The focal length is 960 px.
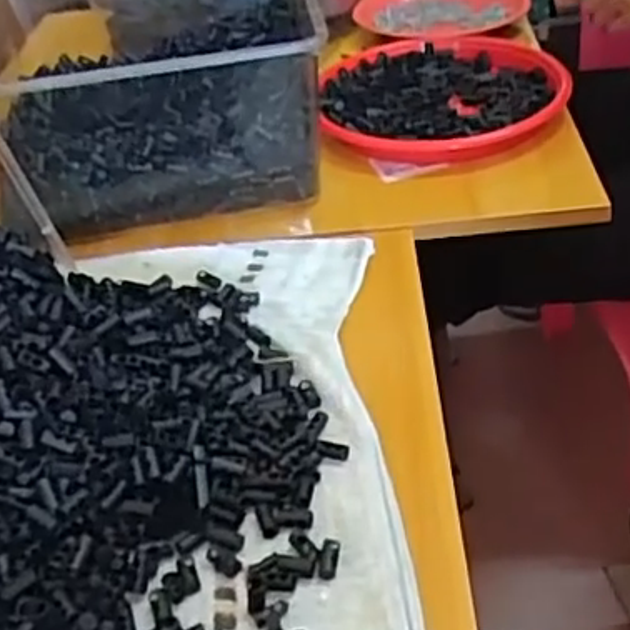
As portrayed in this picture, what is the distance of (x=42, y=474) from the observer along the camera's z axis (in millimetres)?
519

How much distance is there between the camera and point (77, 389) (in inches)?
21.80

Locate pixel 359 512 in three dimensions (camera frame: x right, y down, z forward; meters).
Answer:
(0.024, 0.102, 0.513)

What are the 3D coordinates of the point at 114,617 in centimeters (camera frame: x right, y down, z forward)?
(-9.1, 13.8, 47.4)

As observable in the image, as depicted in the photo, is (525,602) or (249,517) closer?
(249,517)

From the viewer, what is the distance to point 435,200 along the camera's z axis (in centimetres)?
80.2

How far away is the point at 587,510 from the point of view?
1199mm

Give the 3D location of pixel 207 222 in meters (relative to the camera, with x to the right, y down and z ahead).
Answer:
(-0.082, -0.073, 0.756)

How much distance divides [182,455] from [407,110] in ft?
1.381

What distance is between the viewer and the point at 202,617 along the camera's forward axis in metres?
0.479

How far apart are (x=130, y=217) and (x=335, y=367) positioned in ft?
0.801

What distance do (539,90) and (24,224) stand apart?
0.478 metres

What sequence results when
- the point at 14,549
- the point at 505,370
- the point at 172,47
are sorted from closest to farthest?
the point at 14,549, the point at 172,47, the point at 505,370

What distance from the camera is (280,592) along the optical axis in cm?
47.9

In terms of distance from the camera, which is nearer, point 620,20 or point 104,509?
point 104,509

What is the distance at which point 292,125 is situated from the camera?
29.09 inches

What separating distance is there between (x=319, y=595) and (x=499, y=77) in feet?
1.919

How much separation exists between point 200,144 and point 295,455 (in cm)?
29.1

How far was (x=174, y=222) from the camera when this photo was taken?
760mm

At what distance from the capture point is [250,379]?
23.67 inches

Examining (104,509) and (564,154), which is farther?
(564,154)

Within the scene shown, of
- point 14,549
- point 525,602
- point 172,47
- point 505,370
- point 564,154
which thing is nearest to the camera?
point 14,549

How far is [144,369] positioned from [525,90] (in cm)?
47.8
